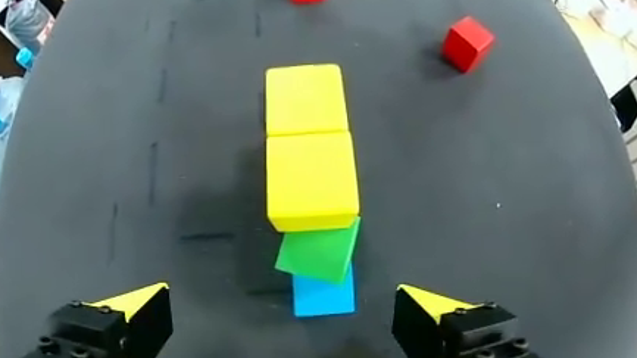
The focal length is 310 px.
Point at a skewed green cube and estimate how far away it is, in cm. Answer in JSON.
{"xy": [311, 254], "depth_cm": 12.5}
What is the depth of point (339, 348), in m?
0.162
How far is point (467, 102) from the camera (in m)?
0.204
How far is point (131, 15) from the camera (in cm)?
28.2
